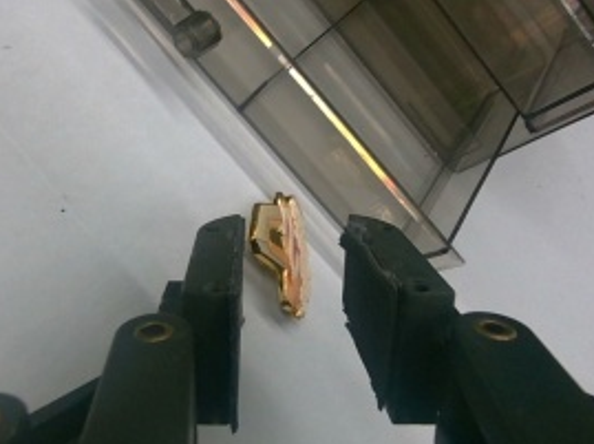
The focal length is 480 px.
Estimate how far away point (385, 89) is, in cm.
19.9
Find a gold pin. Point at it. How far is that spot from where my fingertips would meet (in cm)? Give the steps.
Where the fingertips would meet: pixel (288, 263), depth ≈ 11.2 cm
Gold pin: pixel (277, 233), depth ≈ 13.9 cm
Forward = object depth - fingertip depth = 13.9 - 11.2 = 2.7 cm
Right of the fingertips ≈ -0.1 cm
Down from the fingertips ≈ -0.7 cm
Total distance = sqrt(forward^2 + right^2 + down^2) = sqrt(2.7^2 + (-0.1)^2 + (-0.7)^2) = 2.8 cm
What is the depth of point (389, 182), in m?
0.14
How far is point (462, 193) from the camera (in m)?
0.17
